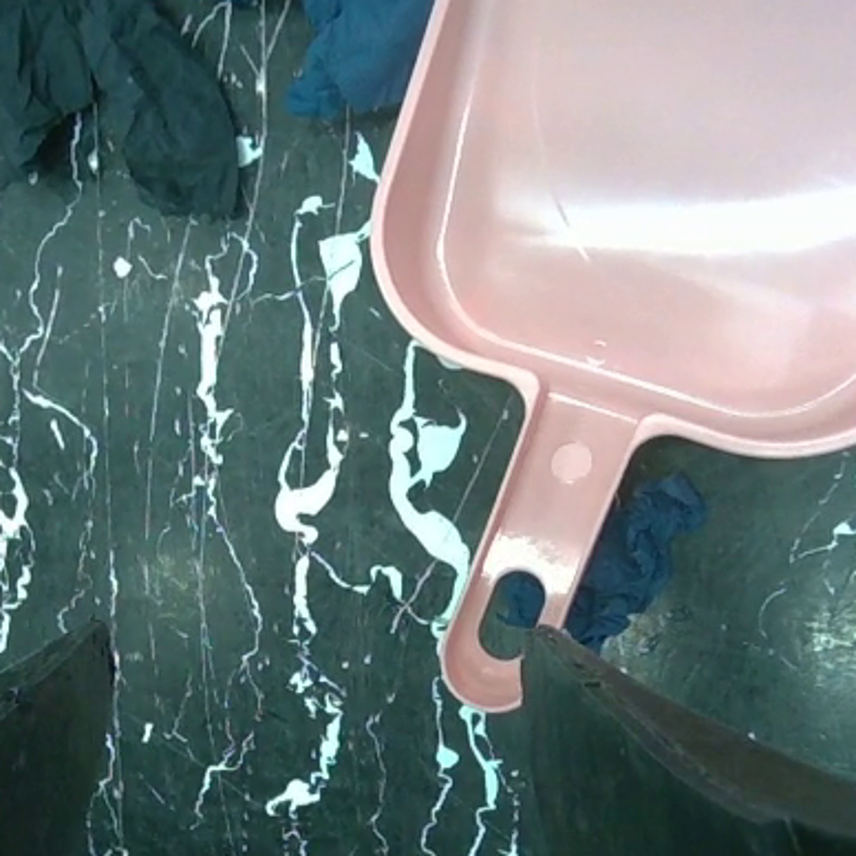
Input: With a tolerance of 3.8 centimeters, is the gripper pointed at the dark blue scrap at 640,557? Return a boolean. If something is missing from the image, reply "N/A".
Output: false
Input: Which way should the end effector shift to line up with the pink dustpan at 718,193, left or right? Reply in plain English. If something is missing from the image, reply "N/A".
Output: My answer: right.
